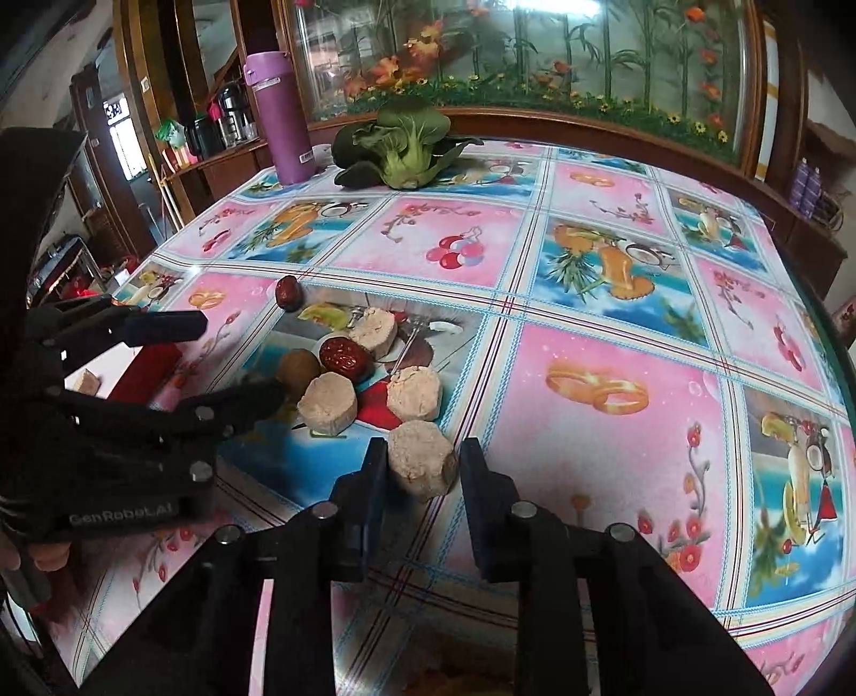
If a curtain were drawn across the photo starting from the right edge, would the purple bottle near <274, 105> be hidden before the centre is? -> no
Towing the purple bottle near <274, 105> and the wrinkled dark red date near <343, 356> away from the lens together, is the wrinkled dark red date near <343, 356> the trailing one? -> yes
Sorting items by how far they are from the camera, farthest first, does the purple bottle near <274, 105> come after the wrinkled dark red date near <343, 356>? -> no
